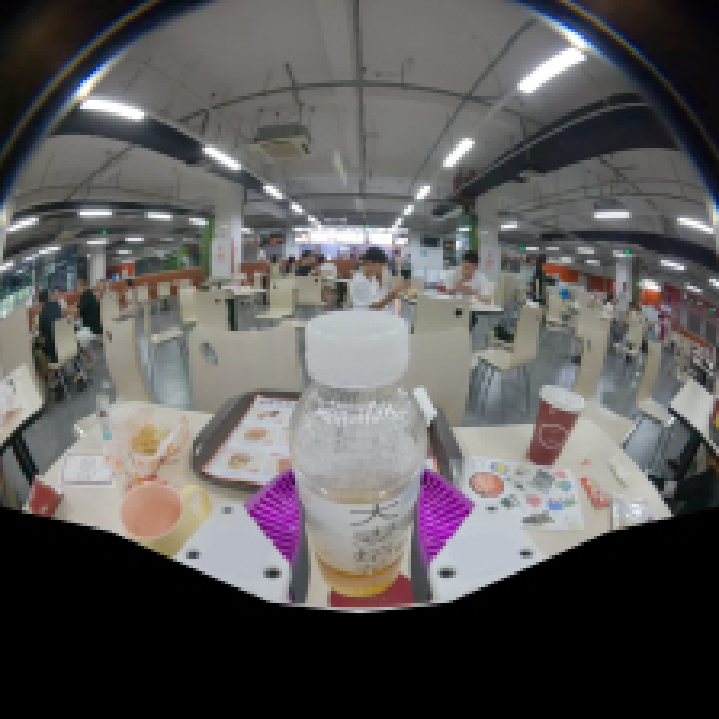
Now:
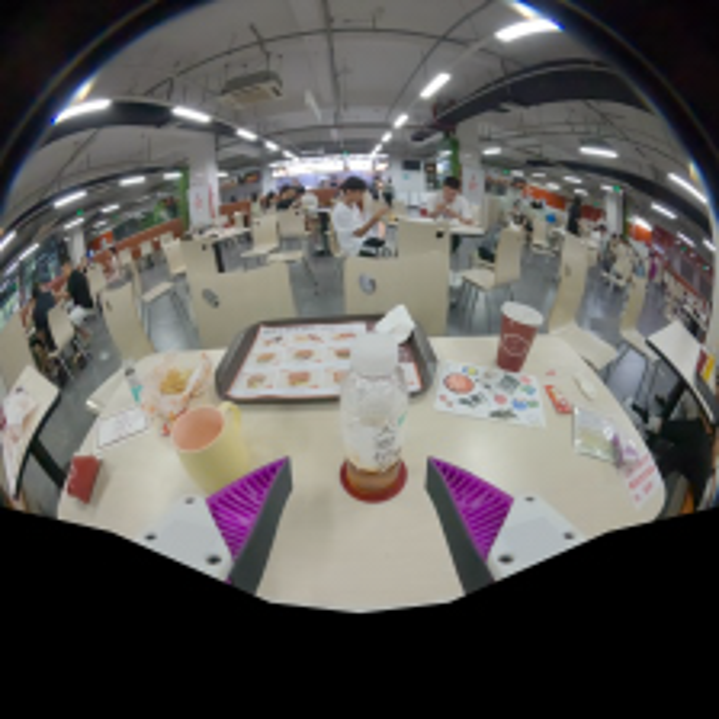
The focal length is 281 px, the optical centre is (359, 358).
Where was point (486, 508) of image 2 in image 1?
on the gripper
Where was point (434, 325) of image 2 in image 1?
[453, 413]
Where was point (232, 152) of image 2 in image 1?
[258, 209]
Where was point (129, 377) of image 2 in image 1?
[103, 419]
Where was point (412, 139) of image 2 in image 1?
[432, 214]
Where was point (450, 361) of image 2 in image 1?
[477, 456]
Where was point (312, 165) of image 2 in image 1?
[335, 234]
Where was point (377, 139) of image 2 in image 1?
[398, 212]
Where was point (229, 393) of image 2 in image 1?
[206, 469]
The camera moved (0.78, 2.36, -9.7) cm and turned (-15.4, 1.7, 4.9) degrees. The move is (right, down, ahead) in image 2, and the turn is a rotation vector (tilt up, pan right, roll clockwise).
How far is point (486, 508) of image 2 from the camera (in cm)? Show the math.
In image 1: it moves with the camera, so can't triangulate
Estimated depth ≈ 9.2 cm
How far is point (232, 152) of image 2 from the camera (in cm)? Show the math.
In image 1: (258, 209)
Lens distortion: too large to triangulate
Estimated depth ≈ 549.2 cm
